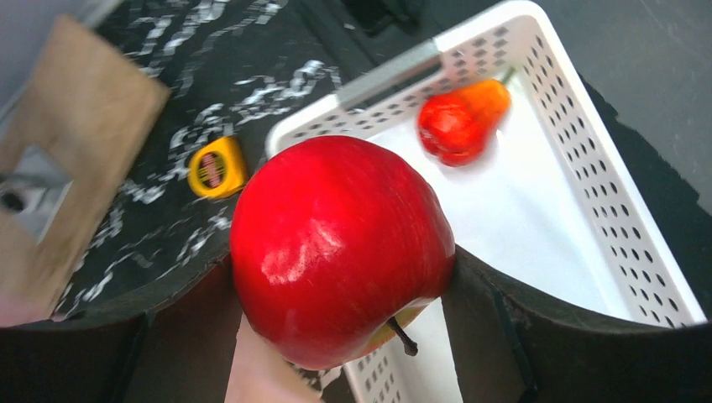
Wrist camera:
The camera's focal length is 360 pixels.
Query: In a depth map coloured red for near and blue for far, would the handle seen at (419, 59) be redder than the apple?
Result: no
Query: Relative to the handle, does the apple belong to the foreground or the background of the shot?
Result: the foreground
